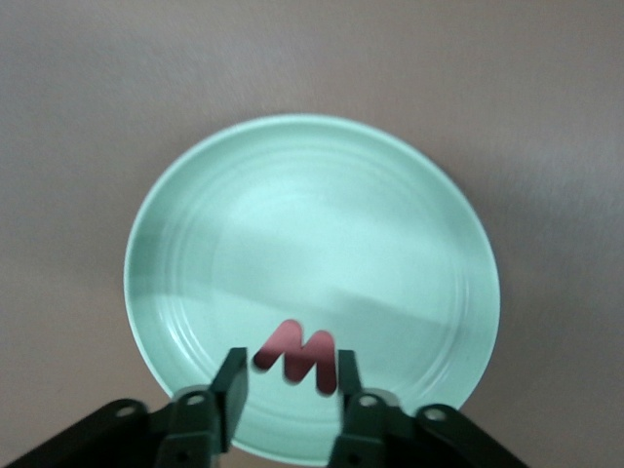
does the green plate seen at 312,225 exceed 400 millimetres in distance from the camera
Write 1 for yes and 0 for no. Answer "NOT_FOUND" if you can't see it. 0
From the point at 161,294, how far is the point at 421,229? 155 millimetres
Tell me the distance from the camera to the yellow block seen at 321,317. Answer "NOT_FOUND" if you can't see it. NOT_FOUND
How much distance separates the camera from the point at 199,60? 200 millimetres
